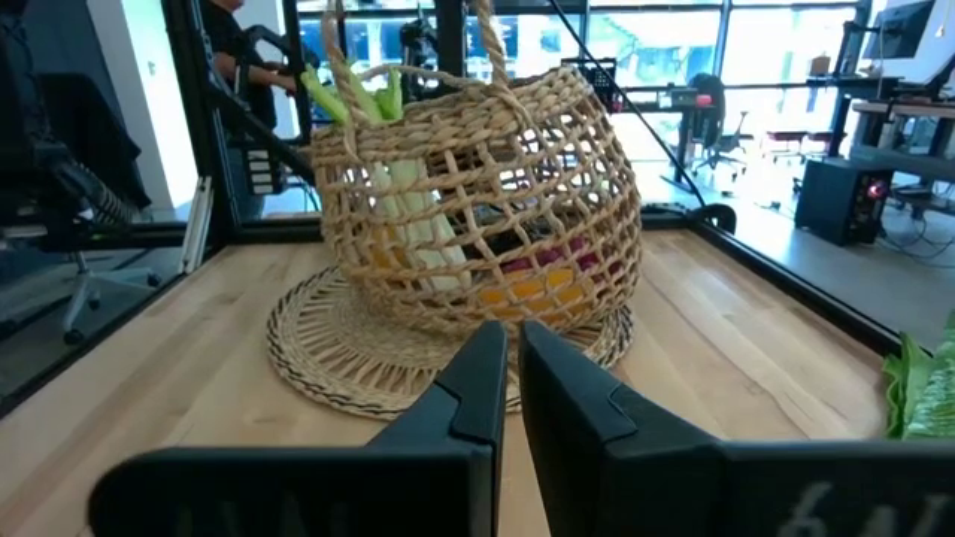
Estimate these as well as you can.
How far apart are the jaw tips and the basket at x=509, y=149? Answer in m. A rough figure will do.
Answer:
0.23
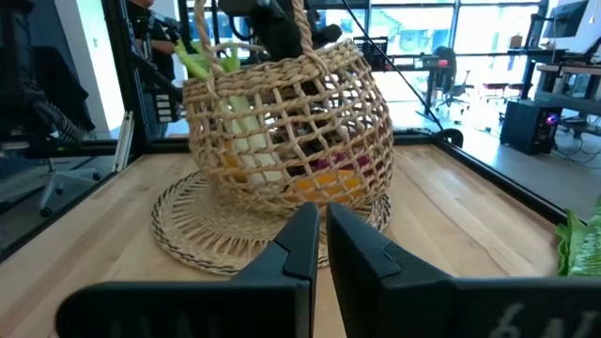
How far apart are the jaw tips and the basket at x=288, y=118? Answer in m. A rough figure will do.
Answer:
0.21
